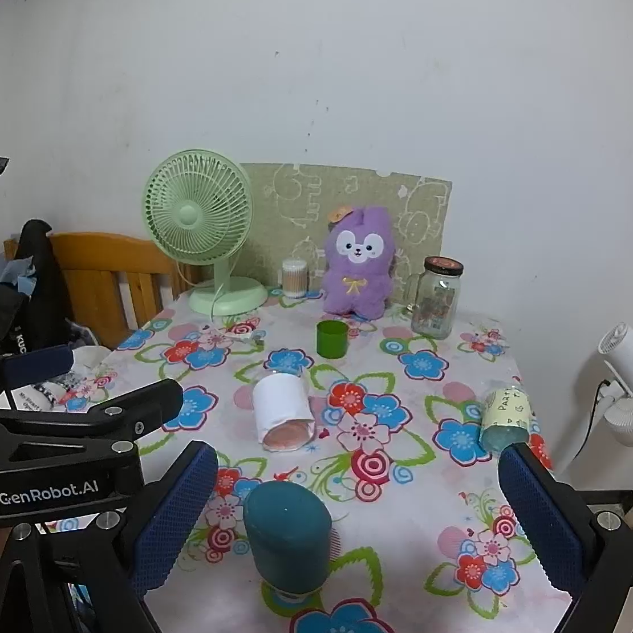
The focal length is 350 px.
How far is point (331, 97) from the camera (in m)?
0.573
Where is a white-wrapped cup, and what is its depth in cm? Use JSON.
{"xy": [285, 424], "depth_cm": 36.3}
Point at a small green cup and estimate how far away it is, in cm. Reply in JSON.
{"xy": [329, 331], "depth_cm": 57.9}
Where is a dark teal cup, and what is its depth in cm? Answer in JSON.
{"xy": [288, 524], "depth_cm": 20.3}
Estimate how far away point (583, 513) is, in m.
0.069
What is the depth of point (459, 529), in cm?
31.5
